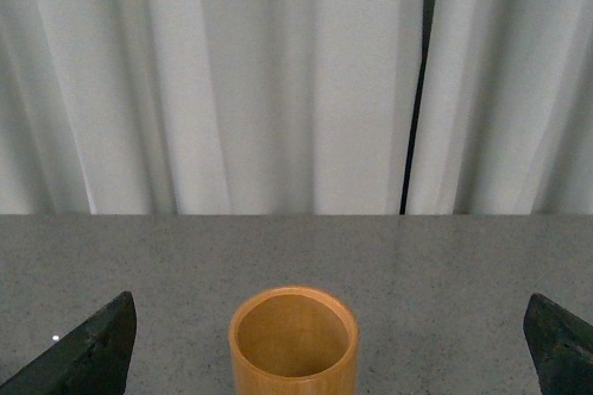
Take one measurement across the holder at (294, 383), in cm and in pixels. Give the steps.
Actual size: about 7.8 cm
Edges: (234, 382), (355, 382)
Size in the image = 355 - 234 = 121 px
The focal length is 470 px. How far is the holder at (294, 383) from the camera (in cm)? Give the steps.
Distance = focal length * actual size / size in the image = 470 * 7.8 / 121 = 30.3 cm
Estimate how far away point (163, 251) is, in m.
0.600
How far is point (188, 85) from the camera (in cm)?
57.1
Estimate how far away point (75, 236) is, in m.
0.634
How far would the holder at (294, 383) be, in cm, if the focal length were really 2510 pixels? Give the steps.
Distance = focal length * actual size / size in the image = 2510 * 7.8 / 121 = 161.8 cm
